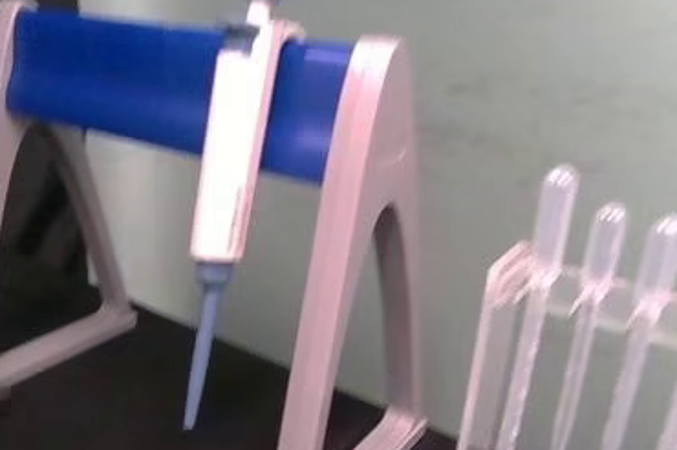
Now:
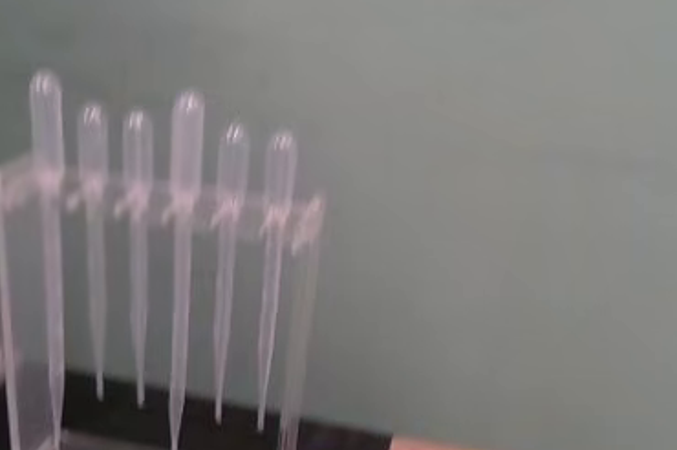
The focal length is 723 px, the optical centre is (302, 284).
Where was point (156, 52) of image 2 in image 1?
[575, 108]
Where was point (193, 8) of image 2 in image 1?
[627, 63]
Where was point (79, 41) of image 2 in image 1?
[492, 95]
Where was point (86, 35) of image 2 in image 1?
[501, 89]
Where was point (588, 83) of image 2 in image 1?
out of view
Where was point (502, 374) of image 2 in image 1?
out of view
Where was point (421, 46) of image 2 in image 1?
out of view
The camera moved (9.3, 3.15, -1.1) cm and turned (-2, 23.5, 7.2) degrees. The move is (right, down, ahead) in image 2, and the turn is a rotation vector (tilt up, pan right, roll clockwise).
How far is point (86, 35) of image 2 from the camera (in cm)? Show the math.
Same point in image 1: (501, 89)
Lens distortion: small
Without the rotation = (501, 89) rotated by (2, -23.5, -7.2) degrees = (173, 61)
Disparity in x = 173 − 86 = 87 px
Pixels from centre = 173 − 302 = -129 px
Depth = (focal length × move right − pixels from centre × move ahead) ÷ disparity = (723 × 9.3 − (-129) × (-1.1)) ÷ 87 = (6723.9 − 141.9) ÷ 87 = 6582 ÷ 87 = 75.7 cm
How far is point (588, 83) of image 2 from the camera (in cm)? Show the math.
Same point in image 1: out of view, so can't triangulate
Estimated depth ≈ 67.7 cm
